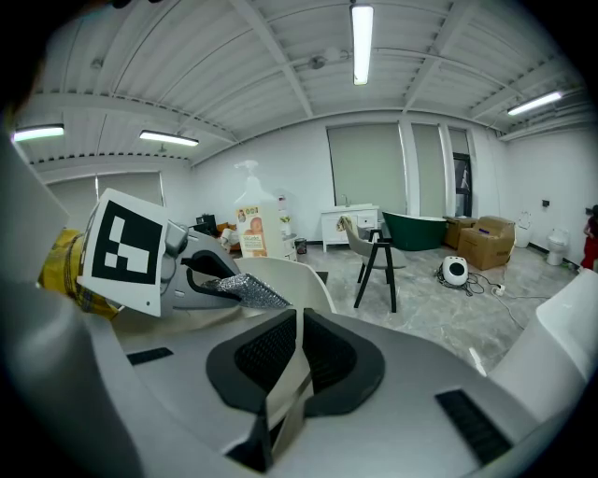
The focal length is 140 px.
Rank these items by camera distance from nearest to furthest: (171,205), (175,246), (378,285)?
(175,246) → (378,285) → (171,205)

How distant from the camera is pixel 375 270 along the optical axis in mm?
1691

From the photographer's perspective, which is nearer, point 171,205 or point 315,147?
point 315,147

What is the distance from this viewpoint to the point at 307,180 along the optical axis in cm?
278.7

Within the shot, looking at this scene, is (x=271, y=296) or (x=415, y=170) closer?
(x=271, y=296)

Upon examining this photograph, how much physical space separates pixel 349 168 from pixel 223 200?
314.6 centimetres

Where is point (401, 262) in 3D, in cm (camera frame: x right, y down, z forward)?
(79.6, 18.2, 97.3)

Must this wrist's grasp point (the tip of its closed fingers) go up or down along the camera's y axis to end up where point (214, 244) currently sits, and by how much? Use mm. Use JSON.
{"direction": "up", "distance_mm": 47}

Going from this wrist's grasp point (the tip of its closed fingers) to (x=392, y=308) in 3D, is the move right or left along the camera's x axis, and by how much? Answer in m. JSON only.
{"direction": "right", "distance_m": 0.767}

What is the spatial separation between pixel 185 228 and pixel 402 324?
132.9 centimetres

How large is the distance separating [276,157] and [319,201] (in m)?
1.36

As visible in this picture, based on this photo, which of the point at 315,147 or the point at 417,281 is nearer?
the point at 417,281

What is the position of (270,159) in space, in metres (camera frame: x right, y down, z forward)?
(-0.663, -1.783, 2.839)

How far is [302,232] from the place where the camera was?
308.6 cm

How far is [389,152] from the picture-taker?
2330 millimetres

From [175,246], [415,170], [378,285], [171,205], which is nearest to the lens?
[175,246]

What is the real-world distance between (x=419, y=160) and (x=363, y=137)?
1.23m

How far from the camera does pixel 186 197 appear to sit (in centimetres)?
333.9

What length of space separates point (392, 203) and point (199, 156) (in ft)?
16.56

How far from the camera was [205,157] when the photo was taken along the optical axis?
3092 millimetres

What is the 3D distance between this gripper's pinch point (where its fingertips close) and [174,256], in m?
0.13

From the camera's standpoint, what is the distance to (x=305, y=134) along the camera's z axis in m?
2.55

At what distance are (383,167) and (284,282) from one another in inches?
125.09

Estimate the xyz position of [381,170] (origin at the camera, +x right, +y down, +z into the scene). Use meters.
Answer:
(1.640, -1.407, 2.463)

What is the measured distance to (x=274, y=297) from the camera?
18.3cm

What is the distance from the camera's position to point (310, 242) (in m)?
3.09

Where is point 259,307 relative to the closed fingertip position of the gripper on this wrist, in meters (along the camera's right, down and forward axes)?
(-0.057, 0.053, 0.097)
